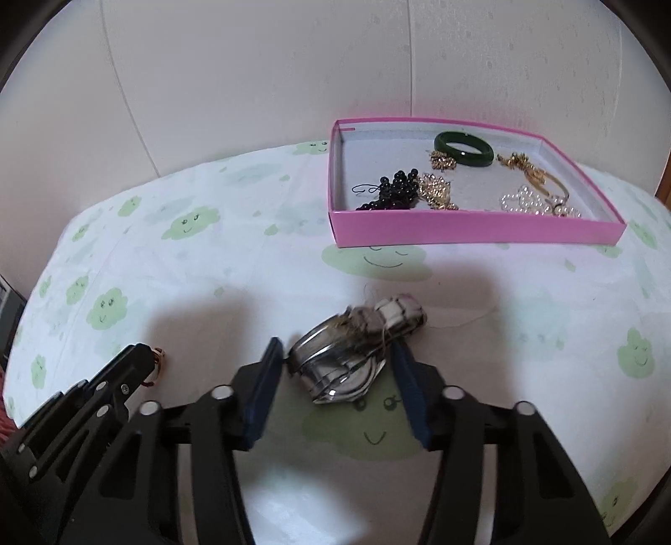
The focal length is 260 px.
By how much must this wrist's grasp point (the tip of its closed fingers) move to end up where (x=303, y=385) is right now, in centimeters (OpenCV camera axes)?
(-1.7, 1.5, -1.0)

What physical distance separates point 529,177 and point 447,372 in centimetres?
24.1

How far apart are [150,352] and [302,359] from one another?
3.76 inches

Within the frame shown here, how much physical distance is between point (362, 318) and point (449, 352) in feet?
0.17

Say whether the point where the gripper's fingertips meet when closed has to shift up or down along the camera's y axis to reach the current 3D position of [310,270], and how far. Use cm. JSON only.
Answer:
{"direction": "up", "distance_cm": 4.3}

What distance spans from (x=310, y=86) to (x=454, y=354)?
0.31 meters

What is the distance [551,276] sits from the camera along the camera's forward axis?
136 mm

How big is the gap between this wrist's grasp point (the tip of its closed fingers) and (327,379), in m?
0.03

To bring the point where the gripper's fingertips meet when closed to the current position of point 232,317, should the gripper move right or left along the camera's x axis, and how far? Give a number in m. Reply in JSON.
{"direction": "left", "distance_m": 0.063}

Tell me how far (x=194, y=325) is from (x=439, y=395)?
5.68 inches

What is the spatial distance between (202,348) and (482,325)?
0.532 ft

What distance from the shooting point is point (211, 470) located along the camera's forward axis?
0.144 ft

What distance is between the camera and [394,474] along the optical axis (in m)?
0.09

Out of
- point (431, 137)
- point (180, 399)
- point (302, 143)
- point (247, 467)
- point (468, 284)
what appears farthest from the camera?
point (302, 143)

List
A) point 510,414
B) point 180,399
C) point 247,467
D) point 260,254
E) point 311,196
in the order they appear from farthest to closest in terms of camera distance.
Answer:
point 311,196
point 260,254
point 180,399
point 247,467
point 510,414

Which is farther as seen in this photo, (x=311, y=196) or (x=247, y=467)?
(x=311, y=196)

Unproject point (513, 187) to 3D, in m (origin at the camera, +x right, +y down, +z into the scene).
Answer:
(0.178, -0.094, 0.199)

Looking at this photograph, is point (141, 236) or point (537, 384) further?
point (141, 236)

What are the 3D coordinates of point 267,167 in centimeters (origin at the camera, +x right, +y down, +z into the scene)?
(-7.5, -12.7, 26.1)

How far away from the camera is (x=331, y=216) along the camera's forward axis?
0.15 meters

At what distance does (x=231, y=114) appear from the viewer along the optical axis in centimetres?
26.2

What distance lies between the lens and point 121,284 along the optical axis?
0.18 meters

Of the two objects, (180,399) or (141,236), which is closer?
(180,399)

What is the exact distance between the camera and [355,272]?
6.20 inches

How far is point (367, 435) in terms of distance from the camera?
10.1 centimetres

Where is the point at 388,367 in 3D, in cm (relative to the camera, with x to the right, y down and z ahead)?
(2.6, 4.2, 12.0)

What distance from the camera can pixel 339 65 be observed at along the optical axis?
0.22 meters
